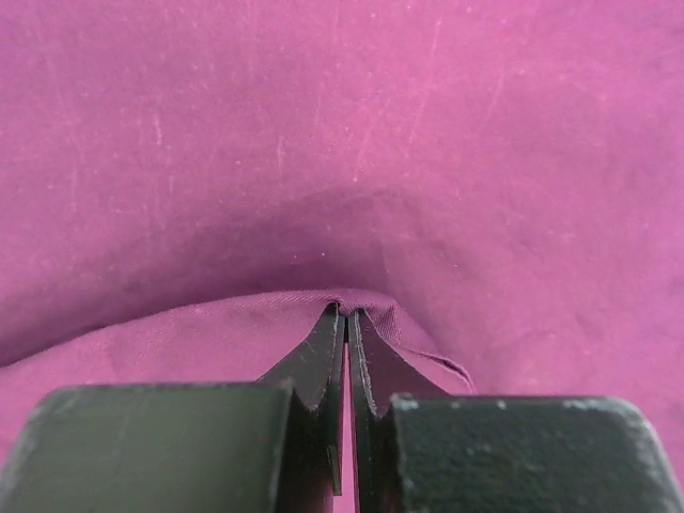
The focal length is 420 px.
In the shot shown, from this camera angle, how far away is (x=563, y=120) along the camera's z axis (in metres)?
0.210

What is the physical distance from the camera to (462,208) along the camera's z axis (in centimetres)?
22.1

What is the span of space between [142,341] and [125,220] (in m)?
0.068

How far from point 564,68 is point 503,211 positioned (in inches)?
2.88

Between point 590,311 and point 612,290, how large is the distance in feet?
0.058

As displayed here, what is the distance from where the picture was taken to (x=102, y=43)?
17.6 centimetres

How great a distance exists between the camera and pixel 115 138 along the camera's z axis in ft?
0.624

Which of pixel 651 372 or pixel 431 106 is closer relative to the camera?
pixel 431 106

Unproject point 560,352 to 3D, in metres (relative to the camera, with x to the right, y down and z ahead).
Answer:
(0.131, 0.055, 0.260)

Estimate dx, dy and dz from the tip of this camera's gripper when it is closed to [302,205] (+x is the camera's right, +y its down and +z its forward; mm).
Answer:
(-22, -47, 62)

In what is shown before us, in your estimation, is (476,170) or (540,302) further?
(540,302)

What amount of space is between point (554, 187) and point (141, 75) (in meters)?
0.208

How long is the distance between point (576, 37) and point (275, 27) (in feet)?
0.461

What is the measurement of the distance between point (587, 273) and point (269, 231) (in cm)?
18.2

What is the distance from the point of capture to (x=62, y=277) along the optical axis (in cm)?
21.0

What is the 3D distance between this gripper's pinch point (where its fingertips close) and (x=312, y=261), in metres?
0.077

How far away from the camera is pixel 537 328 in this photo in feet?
0.827

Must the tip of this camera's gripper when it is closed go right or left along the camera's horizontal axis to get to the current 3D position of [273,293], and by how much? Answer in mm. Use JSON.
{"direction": "left", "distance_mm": 39}

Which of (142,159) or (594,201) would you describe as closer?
(142,159)

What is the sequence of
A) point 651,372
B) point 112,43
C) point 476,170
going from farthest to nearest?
point 651,372
point 476,170
point 112,43

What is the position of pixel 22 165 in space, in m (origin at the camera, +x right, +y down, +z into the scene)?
(-0.149, -0.045, 0.189)

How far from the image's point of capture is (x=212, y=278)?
21.9 centimetres

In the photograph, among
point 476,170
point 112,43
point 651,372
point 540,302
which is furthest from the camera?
point 651,372

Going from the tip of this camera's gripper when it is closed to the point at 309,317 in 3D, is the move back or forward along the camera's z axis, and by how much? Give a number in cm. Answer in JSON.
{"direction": "forward", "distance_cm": 7.6}

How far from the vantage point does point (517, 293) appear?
0.242m

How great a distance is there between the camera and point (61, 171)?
0.630 feet

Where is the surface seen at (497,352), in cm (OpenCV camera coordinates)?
(8.9, 5.4, 25.5)
